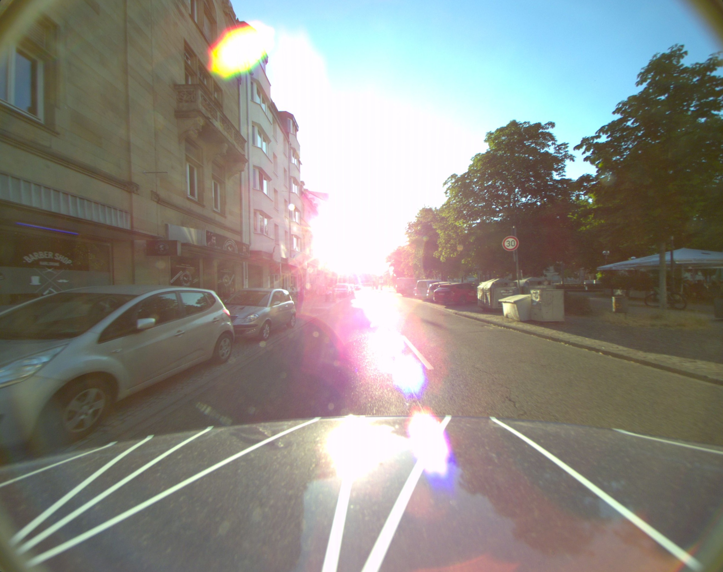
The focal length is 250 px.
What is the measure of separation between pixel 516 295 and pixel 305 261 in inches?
726

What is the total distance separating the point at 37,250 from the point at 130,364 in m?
8.50

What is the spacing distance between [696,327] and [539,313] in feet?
12.3

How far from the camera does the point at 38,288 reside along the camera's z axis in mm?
5617

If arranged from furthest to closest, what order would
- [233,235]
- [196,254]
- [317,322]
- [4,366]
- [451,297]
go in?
[451,297]
[233,235]
[317,322]
[196,254]
[4,366]

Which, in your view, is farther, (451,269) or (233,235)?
(451,269)

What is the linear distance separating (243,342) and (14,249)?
795 centimetres

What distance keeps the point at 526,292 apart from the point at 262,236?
594 inches

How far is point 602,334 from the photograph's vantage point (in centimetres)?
697

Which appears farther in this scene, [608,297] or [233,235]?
[608,297]

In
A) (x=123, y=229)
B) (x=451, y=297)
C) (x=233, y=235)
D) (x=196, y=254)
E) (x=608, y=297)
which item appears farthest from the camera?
(x=608, y=297)

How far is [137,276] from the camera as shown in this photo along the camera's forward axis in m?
7.94

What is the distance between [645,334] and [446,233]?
1123 centimetres

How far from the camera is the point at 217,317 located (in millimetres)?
5263

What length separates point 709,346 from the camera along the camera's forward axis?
18.7ft

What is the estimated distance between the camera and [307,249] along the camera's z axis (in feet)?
100

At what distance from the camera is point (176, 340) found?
397 centimetres

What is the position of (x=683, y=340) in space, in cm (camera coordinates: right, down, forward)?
(773, 124, 612)

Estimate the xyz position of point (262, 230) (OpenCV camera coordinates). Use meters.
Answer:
(-6.74, -3.91, 17.04)

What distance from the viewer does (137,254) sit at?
792 centimetres

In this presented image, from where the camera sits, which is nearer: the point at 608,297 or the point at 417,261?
the point at 608,297

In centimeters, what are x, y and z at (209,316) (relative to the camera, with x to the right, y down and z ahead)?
(-301, 54, 499)

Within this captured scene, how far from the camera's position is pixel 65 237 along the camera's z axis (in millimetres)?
6072
